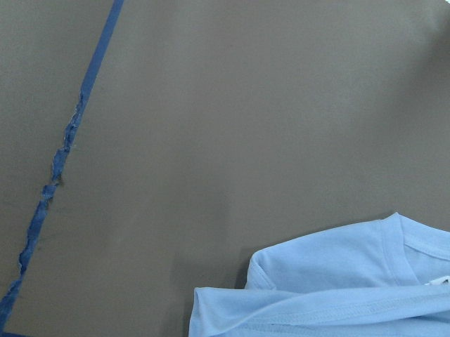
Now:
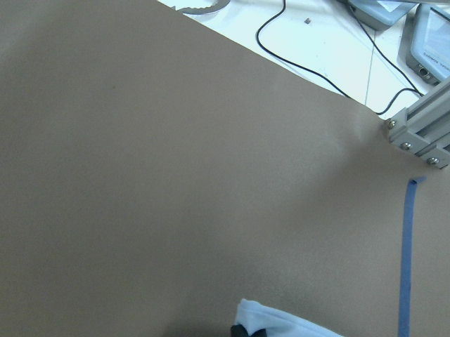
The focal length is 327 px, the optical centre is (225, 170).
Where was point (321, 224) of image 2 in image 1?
[430, 92]
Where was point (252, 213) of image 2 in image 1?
[372, 93]
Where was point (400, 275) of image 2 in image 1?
out of view
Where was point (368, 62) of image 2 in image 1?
out of view
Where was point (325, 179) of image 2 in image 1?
[427, 54]
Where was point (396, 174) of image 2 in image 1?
out of view
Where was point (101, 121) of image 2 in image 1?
[240, 43]
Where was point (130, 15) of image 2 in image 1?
out of view
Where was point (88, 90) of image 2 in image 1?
[222, 20]
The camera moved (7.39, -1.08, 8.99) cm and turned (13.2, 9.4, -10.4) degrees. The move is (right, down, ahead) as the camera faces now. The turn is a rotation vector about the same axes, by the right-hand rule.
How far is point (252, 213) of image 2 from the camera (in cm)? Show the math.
In image 1: (372, 93)
Lens distortion: small
Corrected for the turn = (372, 93) rotated by (-13.2, -9.4, 10.4) degrees = (313, 193)
Disparity in x = 313 − 252 = 61 px
Pixels from centre = 313 − 225 = 88 px
Depth = (focal length × move right − pixels from centre × move ahead) ÷ disparity = (327 × 7.39 − 88 × 8.99) ÷ 61 = (2416.53 − 791.12) ÷ 61 = 1625.41 ÷ 61 = 26.6 cm
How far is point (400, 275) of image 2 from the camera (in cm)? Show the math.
In image 1: out of view, so can't triangulate
Depth ≈ 27.7 cm
